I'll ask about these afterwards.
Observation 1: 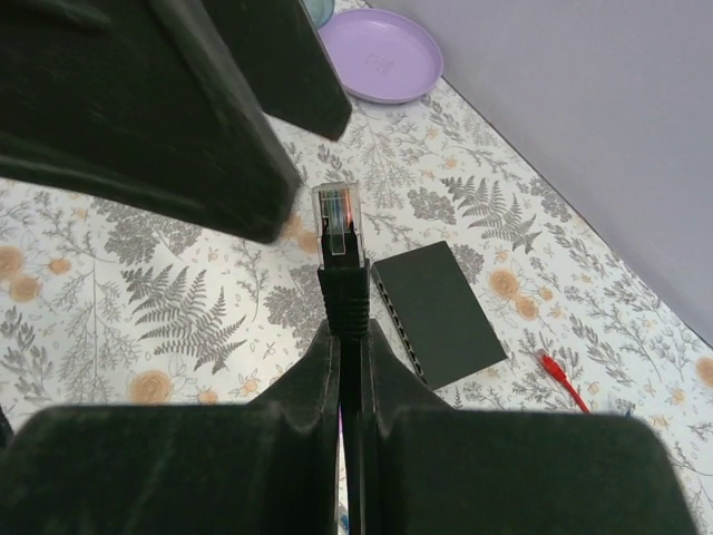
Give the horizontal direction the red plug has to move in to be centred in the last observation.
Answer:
left
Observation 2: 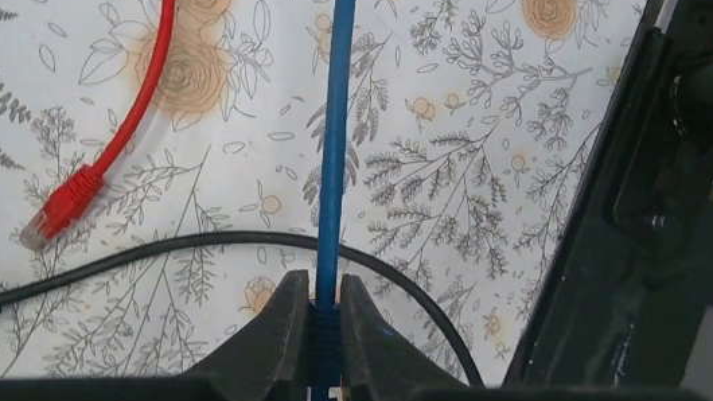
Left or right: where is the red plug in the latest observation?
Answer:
left
